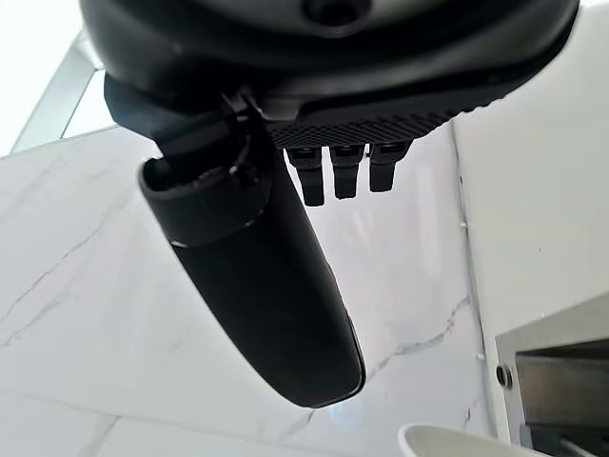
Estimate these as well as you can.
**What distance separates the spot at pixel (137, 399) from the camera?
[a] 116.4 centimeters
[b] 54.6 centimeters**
[b] 54.6 centimeters

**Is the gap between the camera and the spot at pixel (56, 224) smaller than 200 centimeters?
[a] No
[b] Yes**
[b] Yes

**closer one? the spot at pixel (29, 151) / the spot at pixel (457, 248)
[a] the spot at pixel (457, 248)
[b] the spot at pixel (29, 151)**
[a] the spot at pixel (457, 248)

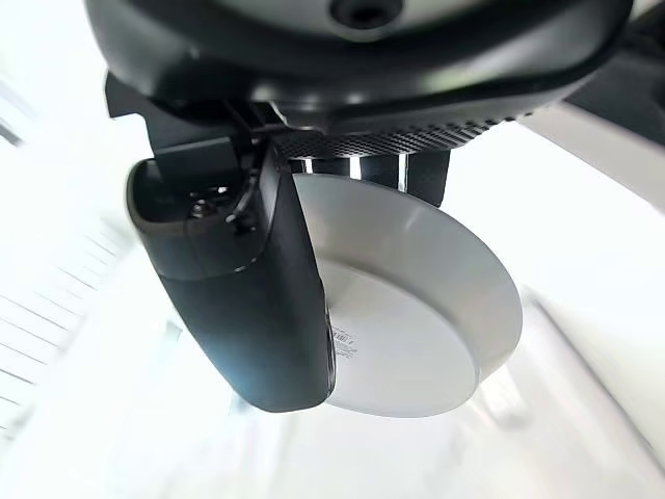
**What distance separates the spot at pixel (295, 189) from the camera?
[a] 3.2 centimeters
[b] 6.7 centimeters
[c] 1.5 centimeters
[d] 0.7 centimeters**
[b] 6.7 centimeters

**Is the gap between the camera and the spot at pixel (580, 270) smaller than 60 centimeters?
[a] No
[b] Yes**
[b] Yes

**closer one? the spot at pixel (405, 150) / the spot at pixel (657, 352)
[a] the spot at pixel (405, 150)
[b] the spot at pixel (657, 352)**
[a] the spot at pixel (405, 150)

